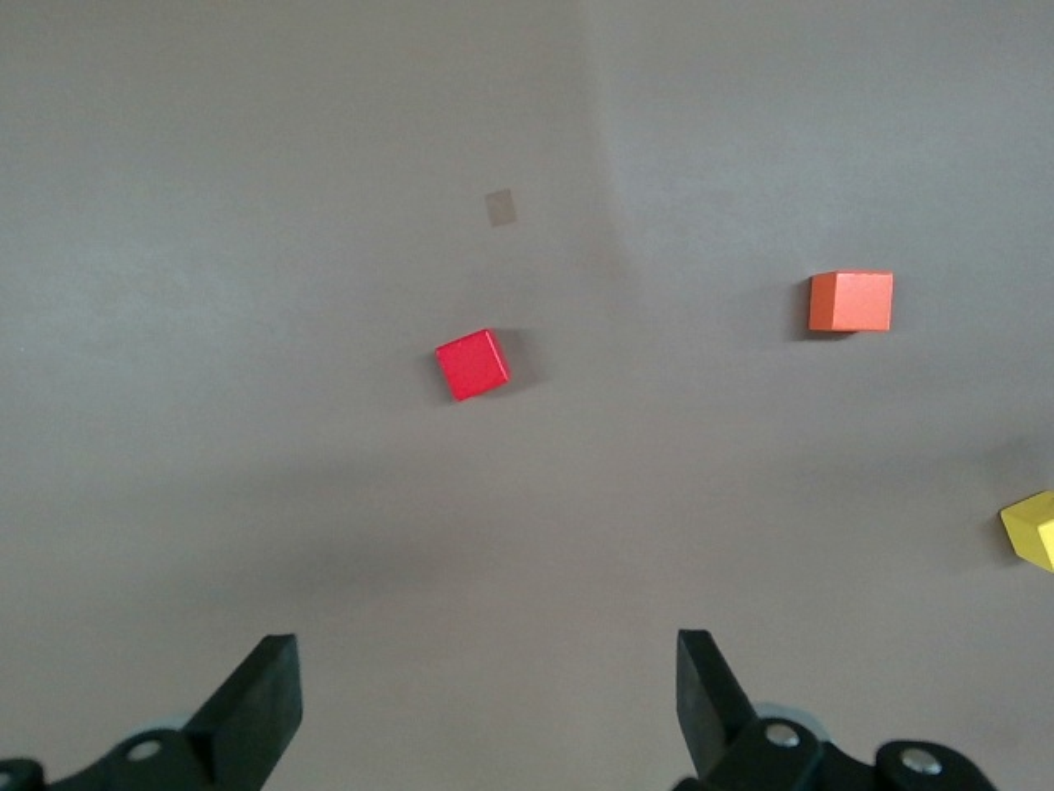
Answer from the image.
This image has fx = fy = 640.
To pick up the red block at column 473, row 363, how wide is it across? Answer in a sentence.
The red block at column 473, row 363 is approximately 51 millimeters in width.
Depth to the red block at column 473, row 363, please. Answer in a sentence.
The red block at column 473, row 363 appears at a camera distance of 533 millimeters.
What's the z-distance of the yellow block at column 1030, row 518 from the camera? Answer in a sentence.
From the lens, the yellow block at column 1030, row 518 is about 572 millimeters away.
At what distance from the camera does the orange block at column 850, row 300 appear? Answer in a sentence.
The camera is separated from the orange block at column 850, row 300 by 529 millimeters.
